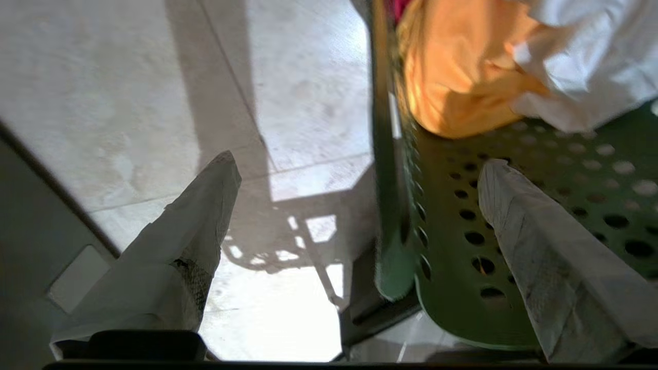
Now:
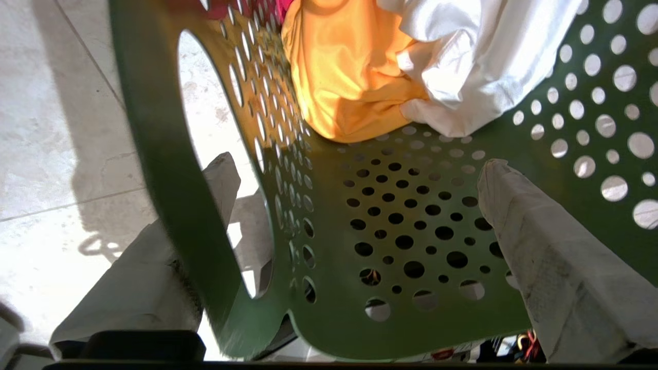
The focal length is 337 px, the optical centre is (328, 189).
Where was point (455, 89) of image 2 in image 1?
[583, 77]
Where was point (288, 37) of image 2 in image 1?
[406, 31]
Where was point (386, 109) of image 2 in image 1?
[494, 103]
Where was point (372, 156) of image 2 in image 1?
[479, 151]
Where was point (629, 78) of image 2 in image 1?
out of view
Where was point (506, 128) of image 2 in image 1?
[645, 120]
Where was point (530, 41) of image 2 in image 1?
out of view
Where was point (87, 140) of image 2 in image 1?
[214, 133]
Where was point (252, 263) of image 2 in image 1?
[342, 257]
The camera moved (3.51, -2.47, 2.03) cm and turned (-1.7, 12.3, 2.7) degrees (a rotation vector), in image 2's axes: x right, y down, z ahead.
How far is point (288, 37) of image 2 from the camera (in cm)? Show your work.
Same point in image 1: (406, 31)
Lens distortion: small
Without the rotation = (406, 31) rotated by (1.7, -12.3, -2.7) degrees = (325, 21)
Parallax in x = 325 - 288 = 37 px
Pixels from centre = 325 - 328 = -3 px
Depth = (focal length * move right - pixels from centre * move ahead) / parallax = (337 * 3.51 - (-3) * 2.03) / 37 = (1182.87 - (-6.09)) / 37 = 1188.96 / 37 = 32.1 cm
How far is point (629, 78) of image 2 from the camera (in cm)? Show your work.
Same point in image 1: out of view, so can't triangulate
Depth: about 22.5 cm
